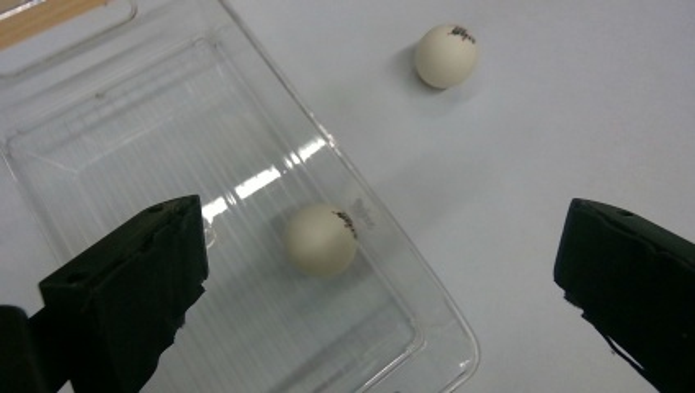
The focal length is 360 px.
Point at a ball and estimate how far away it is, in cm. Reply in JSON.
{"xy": [446, 54], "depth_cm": 21.5}
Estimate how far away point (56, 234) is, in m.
0.208
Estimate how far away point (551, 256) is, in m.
0.223
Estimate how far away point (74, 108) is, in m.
0.229
